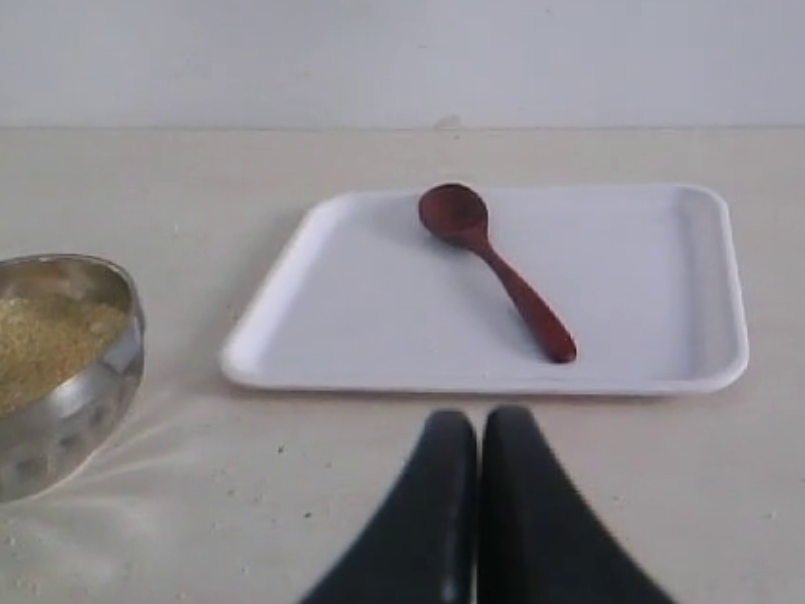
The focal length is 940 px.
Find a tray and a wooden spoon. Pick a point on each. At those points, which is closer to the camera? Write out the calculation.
Tray: pixel (365, 306), depth: about 52.4 cm
Wooden spoon: pixel (452, 206), depth: about 59.2 cm
Comparison: 52.4 < 59.2
Closer to the camera: tray
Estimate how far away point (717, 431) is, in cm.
41.4
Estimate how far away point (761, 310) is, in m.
0.486
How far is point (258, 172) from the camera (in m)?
0.691
